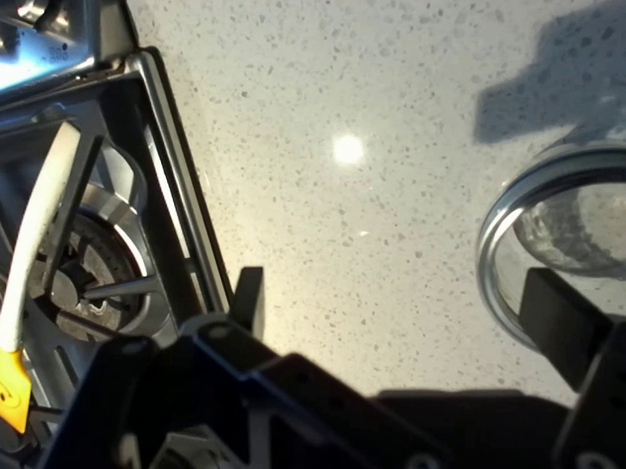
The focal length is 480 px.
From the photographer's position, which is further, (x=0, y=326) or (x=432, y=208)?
(x=0, y=326)

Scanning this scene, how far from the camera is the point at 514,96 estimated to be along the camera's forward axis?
0.228 m

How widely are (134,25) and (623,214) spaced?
28.7 centimetres

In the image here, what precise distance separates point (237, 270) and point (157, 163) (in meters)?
0.089

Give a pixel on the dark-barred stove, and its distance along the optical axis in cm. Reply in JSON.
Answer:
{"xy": [152, 196], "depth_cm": 29.2}

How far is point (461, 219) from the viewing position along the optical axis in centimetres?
25.9

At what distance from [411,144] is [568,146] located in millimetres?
73

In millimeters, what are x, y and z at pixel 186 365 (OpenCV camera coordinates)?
(-30, 31, 111)

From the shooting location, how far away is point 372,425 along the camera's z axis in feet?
0.254

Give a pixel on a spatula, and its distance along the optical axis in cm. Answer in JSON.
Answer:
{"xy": [19, 286], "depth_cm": 35.4}

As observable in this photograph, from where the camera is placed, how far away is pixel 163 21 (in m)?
0.281

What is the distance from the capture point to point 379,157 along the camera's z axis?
0.263m

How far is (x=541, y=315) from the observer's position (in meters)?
0.149

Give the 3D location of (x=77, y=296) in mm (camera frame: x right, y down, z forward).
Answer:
(-192, 51, 385)

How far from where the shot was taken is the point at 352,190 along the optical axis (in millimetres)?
276

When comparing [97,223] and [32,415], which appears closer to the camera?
[97,223]

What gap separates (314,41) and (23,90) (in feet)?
0.626

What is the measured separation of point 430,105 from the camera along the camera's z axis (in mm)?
243

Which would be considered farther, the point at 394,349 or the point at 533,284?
the point at 394,349
